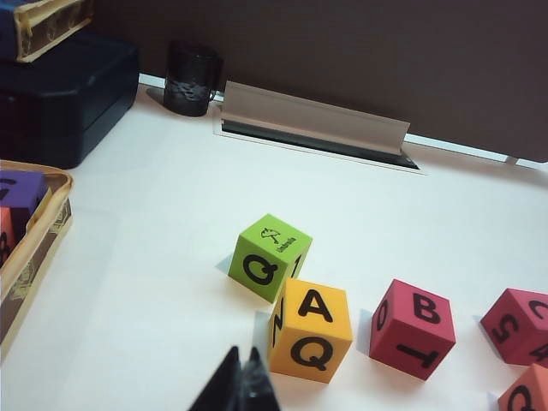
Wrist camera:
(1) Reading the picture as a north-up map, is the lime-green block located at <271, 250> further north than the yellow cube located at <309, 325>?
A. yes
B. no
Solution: A. yes
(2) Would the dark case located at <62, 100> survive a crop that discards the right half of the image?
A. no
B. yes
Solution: B. yes
